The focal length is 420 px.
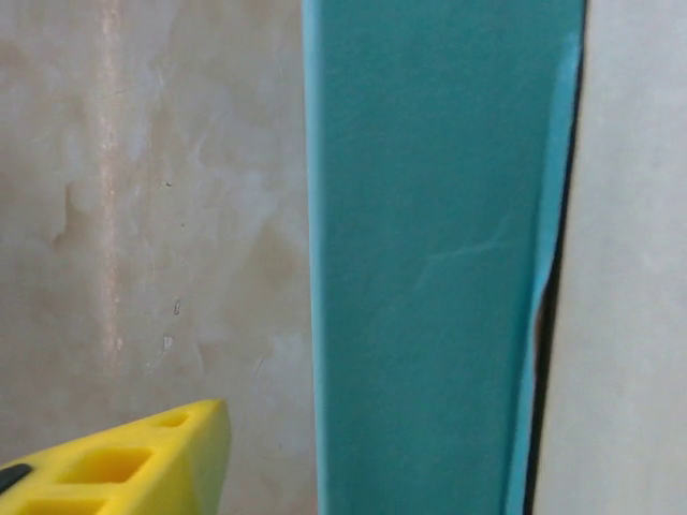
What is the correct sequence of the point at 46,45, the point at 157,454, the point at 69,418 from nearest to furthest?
the point at 157,454, the point at 46,45, the point at 69,418

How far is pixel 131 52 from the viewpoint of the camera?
0.154 metres

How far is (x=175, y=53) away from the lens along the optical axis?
0.511ft

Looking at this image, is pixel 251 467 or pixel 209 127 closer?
pixel 209 127

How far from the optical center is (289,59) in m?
0.159

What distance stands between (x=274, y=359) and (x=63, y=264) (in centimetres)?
9.4

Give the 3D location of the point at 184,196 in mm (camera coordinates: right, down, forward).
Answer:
(-63, -26, 167)

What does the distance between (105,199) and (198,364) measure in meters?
0.077

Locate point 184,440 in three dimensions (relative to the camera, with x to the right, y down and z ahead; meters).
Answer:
(-0.027, 0.030, 0.071)

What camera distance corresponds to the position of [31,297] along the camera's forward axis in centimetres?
17.0

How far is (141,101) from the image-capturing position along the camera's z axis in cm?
15.8

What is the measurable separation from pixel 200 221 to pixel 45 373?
9.4 centimetres

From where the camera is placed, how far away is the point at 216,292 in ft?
0.576

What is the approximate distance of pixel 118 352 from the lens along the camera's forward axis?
0.178 m

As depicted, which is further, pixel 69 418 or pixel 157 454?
pixel 69 418

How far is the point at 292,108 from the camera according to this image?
16.3cm

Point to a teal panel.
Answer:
(440, 256)

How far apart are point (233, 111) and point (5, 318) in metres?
0.126
